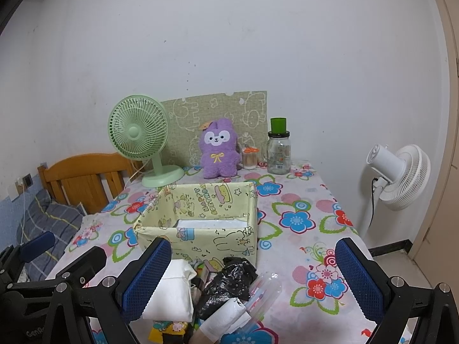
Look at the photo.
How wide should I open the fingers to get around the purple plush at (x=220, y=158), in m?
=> About 0.124 meters, judging by the image.
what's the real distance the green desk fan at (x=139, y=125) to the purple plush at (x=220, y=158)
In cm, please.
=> About 29.3 centimeters, straight-line.
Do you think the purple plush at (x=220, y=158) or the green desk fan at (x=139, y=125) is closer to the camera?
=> Should be the green desk fan.
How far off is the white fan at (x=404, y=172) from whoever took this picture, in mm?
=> About 597 millimeters from the camera.
